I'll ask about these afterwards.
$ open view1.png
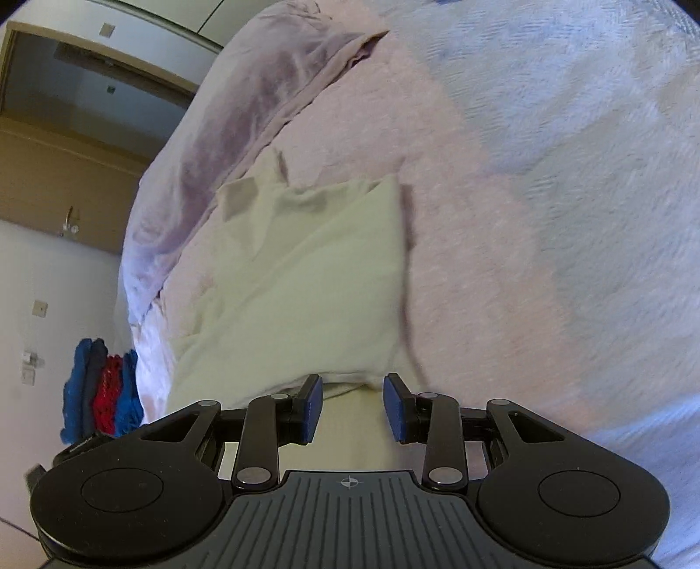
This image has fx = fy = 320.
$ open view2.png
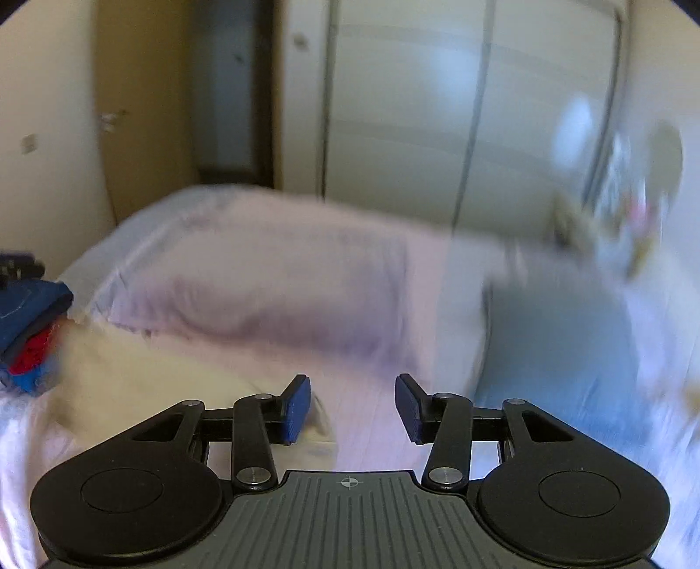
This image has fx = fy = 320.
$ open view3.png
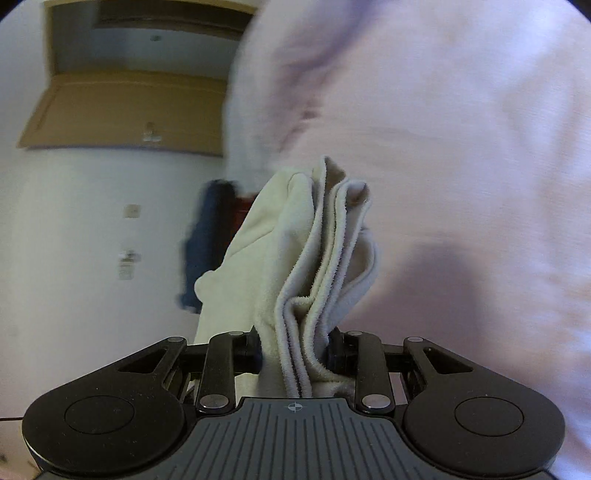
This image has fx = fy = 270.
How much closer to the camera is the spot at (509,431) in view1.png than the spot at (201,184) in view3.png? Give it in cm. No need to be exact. 164 cm
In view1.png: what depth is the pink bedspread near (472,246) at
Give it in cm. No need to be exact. 19 cm
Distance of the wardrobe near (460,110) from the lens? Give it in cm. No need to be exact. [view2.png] 138 cm
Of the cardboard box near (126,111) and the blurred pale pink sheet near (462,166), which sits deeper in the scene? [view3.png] the cardboard box
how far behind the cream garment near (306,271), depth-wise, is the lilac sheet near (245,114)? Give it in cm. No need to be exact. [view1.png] 11 cm
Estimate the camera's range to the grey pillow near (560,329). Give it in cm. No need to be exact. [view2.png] 58 cm
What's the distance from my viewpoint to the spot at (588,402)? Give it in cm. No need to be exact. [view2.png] 47 cm
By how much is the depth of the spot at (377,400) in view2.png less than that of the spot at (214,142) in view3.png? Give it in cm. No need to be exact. 117 cm
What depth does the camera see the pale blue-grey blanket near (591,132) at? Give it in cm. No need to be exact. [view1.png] 14 cm
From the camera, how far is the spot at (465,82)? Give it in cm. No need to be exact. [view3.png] 21 cm
